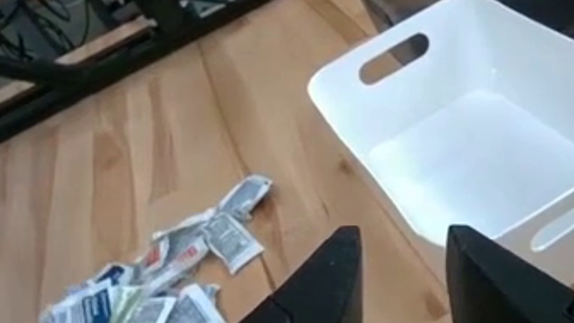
**Question:** Please tell me the depth of the point at (499, 159) as seen from the camera.
**Answer:** 35.6 cm

**Question:** Find the depth of the point at (188, 0).
**Answer:** 71.9 cm

**Question:** Which is the closer of the two, the point at (509, 43) or the point at (53, 86)?
**Answer:** the point at (509, 43)

**Question:** distance from the point at (303, 96) to the point at (509, 43)?
**Answer:** 21.2 cm

**Question:** For this image, is the point at (303, 96) less than 30 cm away from the camera?
**Answer:** no

**Question:** Straight-line distance, the point at (53, 86) to the point at (188, 0)?
**Answer:** 19.7 cm

**Question:** is the point at (190, 231) closer than 30 cm to the camera
**Answer:** no

